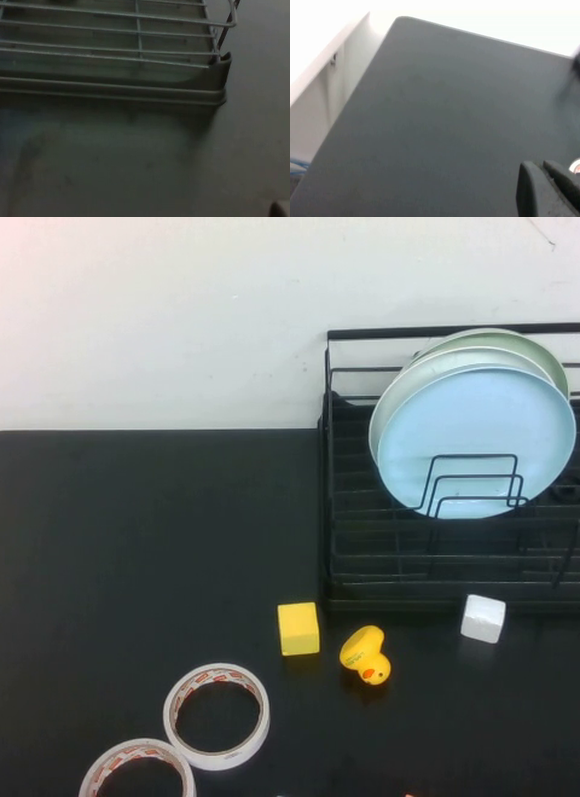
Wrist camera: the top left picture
> farther from camera: the spot at pixel x=74, y=98 than the rack located at x=119, y=7? (Y/N)
N
> Tell me how far into the scene the spot at pixel x=168, y=75 sits, measured from the camera.
roughly 42.5 cm
> Taking 72 cm as the threshold, is the spot at pixel x=276, y=70 beyond it from the camera? (Y/N)
N
> the spot at pixel x=274, y=107 or the spot at pixel x=262, y=182 nearer to camera
the spot at pixel x=262, y=182
> How far does the camera sit from the spot at pixel x=269, y=143?
roughly 39.2 cm
> Distance from camera to the spot at pixel x=39, y=70: does it exceed 27 cm? (Y/N)
Y
> Based on this photo, what's the distance between the spot at pixel x=39, y=70 and the rack located at x=119, y=7?
roughly 14.1 cm
